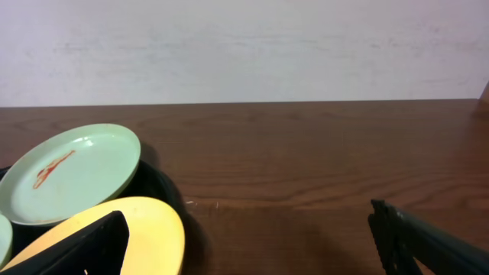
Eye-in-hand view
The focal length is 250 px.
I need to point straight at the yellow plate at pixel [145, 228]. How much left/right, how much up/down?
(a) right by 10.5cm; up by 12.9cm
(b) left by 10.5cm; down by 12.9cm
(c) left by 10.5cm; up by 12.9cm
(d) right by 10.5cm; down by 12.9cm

(b)

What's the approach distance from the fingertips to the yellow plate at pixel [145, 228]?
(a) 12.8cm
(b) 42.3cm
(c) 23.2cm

(a)

